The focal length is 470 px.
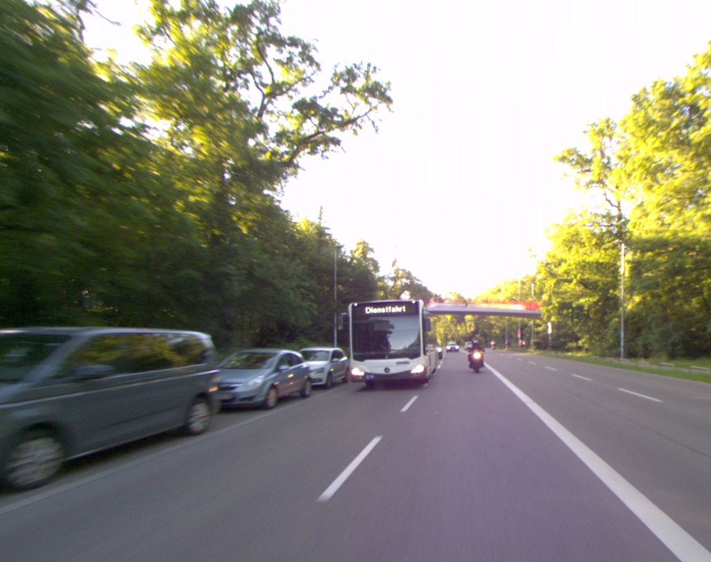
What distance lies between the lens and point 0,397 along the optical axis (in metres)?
6.20

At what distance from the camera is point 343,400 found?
46.5ft

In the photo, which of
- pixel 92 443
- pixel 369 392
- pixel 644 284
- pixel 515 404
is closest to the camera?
pixel 92 443

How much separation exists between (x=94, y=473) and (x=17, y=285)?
11315mm

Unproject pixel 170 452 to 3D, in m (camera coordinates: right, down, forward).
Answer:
(-2.88, 2.83, 8.27)

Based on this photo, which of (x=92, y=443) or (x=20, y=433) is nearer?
(x=20, y=433)

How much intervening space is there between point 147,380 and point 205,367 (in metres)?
1.65

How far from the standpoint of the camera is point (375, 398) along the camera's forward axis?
14.2m

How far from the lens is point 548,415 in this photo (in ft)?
29.6

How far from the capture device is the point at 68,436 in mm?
6503

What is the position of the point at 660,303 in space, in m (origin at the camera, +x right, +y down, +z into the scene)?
(21.30, 1.30, 29.19)

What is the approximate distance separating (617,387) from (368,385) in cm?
914

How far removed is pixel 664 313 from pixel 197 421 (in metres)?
31.5

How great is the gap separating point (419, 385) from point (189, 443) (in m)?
10.1

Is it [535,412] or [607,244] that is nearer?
[535,412]

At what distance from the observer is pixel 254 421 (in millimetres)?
11136

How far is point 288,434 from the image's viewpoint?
9.22 metres

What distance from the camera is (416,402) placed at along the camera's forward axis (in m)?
12.7

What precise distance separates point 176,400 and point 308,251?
1072 inches

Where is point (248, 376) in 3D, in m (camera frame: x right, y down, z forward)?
(-2.43, 2.36, 12.14)

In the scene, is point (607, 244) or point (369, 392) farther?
point (607, 244)

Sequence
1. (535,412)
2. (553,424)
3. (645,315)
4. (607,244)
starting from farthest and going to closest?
(607,244)
(645,315)
(535,412)
(553,424)

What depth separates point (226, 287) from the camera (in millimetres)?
18080
